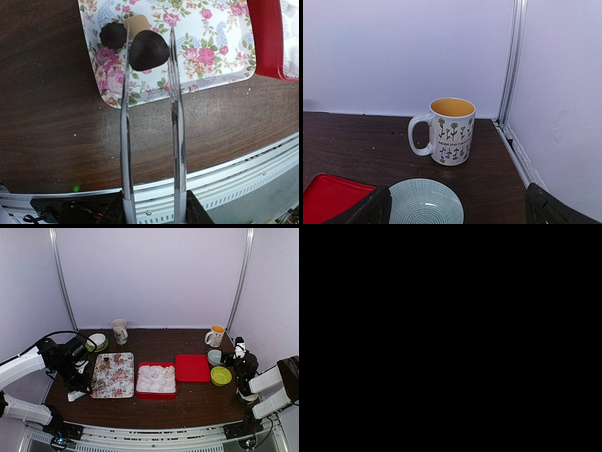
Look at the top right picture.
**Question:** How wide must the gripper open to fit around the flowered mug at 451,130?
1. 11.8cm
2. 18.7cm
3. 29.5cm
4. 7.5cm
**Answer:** 1

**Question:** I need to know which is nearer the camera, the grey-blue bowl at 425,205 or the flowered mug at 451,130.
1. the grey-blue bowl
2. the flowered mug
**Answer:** 1

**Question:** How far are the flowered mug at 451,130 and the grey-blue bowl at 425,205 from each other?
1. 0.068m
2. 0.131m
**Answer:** 2

